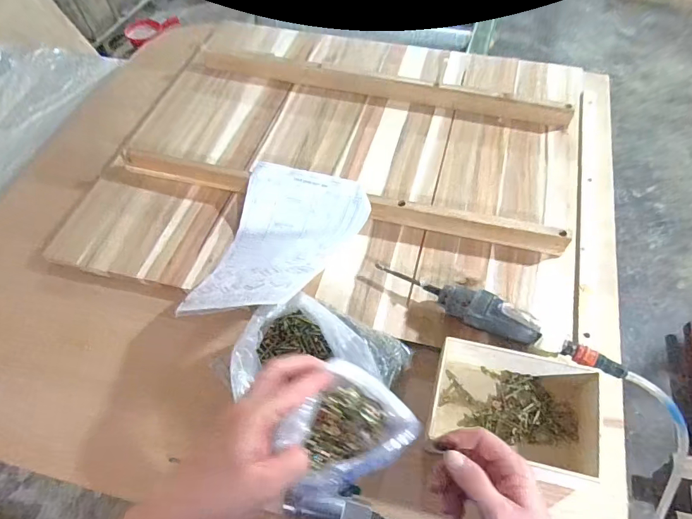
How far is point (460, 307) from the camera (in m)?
0.566
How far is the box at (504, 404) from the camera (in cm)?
53.9
